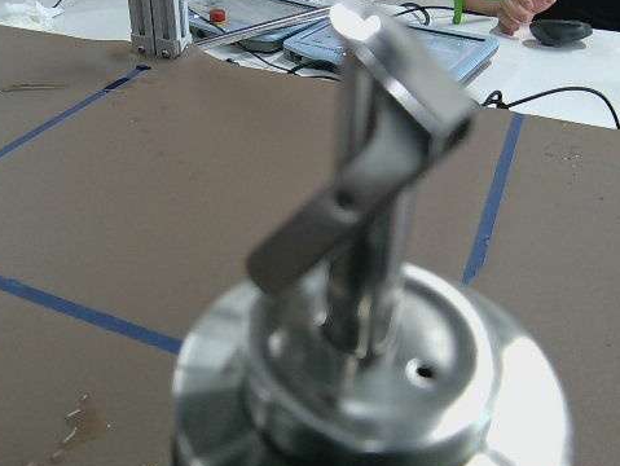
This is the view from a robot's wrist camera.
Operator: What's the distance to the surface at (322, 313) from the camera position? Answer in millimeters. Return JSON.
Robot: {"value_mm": 145}
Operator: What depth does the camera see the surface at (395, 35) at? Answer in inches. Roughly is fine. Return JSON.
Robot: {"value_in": 4}
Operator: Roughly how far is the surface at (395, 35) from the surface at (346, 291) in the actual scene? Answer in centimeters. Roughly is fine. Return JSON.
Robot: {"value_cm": 5}
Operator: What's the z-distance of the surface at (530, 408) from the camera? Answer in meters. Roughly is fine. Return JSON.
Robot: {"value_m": 0.14}
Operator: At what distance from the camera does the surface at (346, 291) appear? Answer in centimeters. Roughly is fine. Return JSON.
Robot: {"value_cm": 13}
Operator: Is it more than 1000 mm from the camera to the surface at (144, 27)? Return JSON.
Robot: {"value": false}
